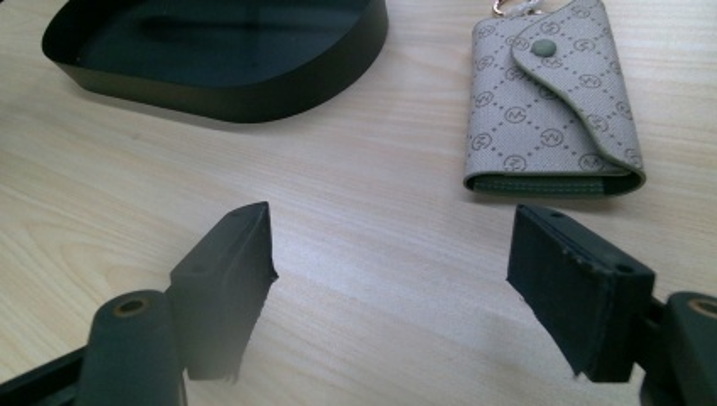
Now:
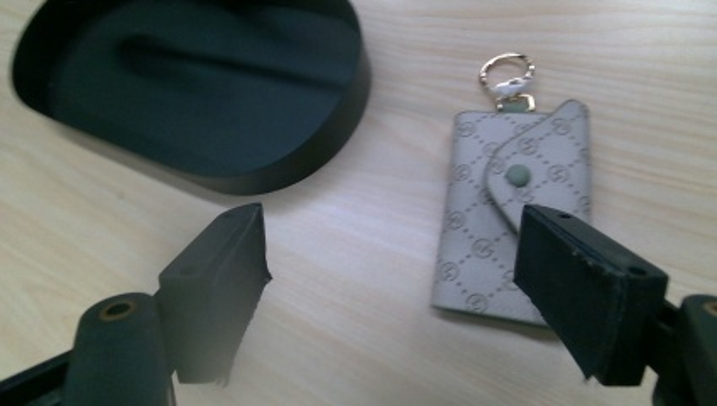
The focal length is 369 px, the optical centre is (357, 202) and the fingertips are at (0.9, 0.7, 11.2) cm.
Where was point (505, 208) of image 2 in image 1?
[535, 72]
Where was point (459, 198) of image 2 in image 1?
[485, 81]
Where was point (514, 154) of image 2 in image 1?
[538, 35]
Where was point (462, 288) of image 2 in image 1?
[497, 152]
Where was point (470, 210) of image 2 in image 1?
[498, 87]
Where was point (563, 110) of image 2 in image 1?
[581, 1]
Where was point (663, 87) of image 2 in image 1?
out of view
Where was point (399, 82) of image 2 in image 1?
[416, 22]
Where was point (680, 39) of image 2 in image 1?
out of view
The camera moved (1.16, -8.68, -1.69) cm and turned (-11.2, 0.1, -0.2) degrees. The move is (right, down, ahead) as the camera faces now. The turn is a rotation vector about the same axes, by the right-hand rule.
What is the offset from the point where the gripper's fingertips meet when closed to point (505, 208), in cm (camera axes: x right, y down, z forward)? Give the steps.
Same point in image 1: (535, 72)
Lens distortion: small
Without the rotation = (535, 72) rotated by (11.2, -0.1, 0.2) degrees = (552, -15)
Parallax in y = -15 − 208 = -223 px
Pixels from centre = -15 − 202 = -217 px
Depth = (focal length × move down − pixels from centre × move ahead) / parallax = (369 × (-8.68) − (-217) × (-1.69)) / (-223) = (-3202.92 − 366.73) / (-223) = -3569.65 / (-223) = 16.0 cm
Right of the camera = (x − centre x) × depth / focal length = (505 − 357) × 16.0 / 369 = 6.4 cm
Down from the camera = (y − centre y) × depth / focal length = (208 − 202) × 16.0 / 369 = 0.3 cm
From the fingertips = (right, down, depth) − fingertips = (6.4, 0.3, 16.0) − (0.9, 0.7, 11.2) = (5.5, -0.4, 4.8) cm
Would closing now pinch that exact spot? no
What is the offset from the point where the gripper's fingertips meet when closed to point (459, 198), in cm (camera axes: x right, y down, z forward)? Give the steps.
Same point in image 1: (485, 81)
Lens distortion: small
Without the rotation = (485, 81) rotated by (11.2, -0.1, 0.2) degrees = (496, -5)
Parallax in y = -5 − 198 = -203 px
Pixels from centre = -5 − 202 = -207 px
Depth = (focal length × move down − pixels from centre × move ahead) / parallax = (369 × (-8.68) − (-207) × (-1.69)) / (-203) = (-3202.92 − 349.83) / (-203) = -3552.75 / (-203) = 17.5 cm
Right of the camera = (x − centre x) × depth / focal length = (459 − 357) × 17.5 / 369 = 4.8 cm
Down from the camera = (y − centre y) × depth / focal length = (198 − 202) × 17.5 / 369 = -0.2 cm
From the fingertips = (right, down, depth) − fingertips = (4.8, -0.2, 17.5) − (0.9, 0.7, 11.2) = (3.9, -0.9, 6.3) cm
Would closing now pinch that exact spot? no
